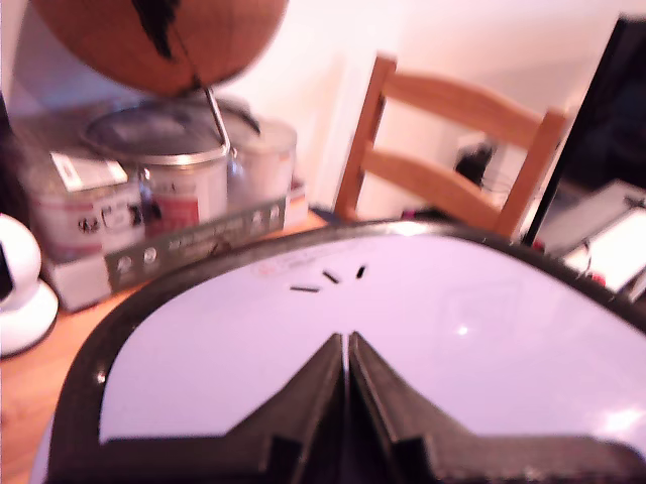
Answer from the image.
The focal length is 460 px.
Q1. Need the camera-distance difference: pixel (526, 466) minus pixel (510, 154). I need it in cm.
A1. -137.0

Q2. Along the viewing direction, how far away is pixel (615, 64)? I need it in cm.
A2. 79.3

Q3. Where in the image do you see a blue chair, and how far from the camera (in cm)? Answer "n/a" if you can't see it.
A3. n/a

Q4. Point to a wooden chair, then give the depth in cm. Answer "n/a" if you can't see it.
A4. (454, 152), 128.4cm

